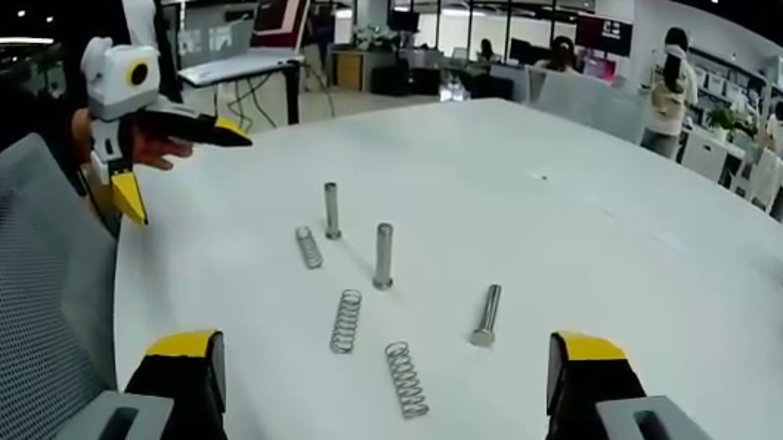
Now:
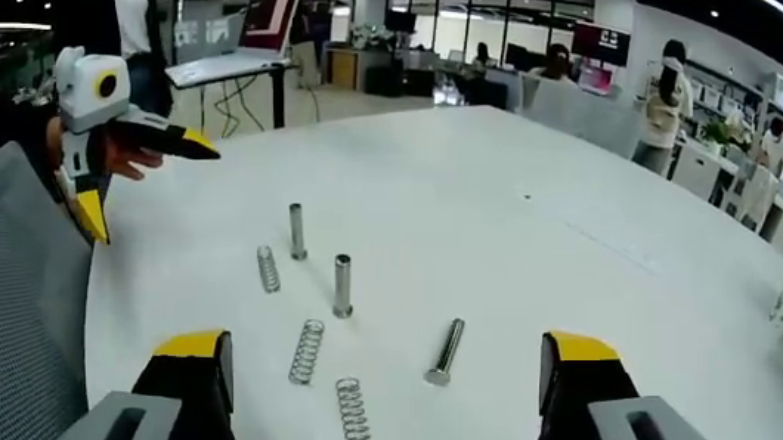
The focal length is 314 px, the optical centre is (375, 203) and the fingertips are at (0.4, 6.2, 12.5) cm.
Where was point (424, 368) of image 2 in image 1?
[467, 331]
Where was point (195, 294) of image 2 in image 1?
[232, 277]
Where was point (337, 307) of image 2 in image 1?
[377, 280]
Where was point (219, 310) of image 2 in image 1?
[257, 290]
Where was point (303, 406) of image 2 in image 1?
[345, 375]
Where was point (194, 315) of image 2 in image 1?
[230, 300]
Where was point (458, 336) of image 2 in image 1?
[496, 301]
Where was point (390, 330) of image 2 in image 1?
[430, 298]
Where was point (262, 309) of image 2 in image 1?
[302, 286]
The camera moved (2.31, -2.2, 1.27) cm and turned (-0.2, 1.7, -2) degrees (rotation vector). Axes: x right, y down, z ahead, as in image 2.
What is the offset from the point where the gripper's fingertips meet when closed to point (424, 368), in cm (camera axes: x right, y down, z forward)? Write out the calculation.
In image 1: (467, 331)
Lens distortion: too large to triangulate
Estimated depth ≈ 20.2 cm
Right of the camera ≈ 3.5 cm
Down from the camera ≈ 11.9 cm
Offset = (right, down, depth) - fingertips = (3.5, 11.9, 20.2) - (0.4, 6.2, 12.5) = (3.1, 5.7, 7.7) cm
Between the fingers? no
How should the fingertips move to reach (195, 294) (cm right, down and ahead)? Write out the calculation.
In image 1: (232, 277)
Lens distortion: too large to triangulate
Estimated depth ≈ 24.2 cm
Right of the camera ≈ -16.3 cm
Down from the camera ≈ 8.3 cm
Offset = (right, down, depth) - fingertips = (-16.3, 8.3, 24.2) - (0.4, 6.2, 12.5) = (-16.7, 2.1, 11.7) cm
Between the fingers? no
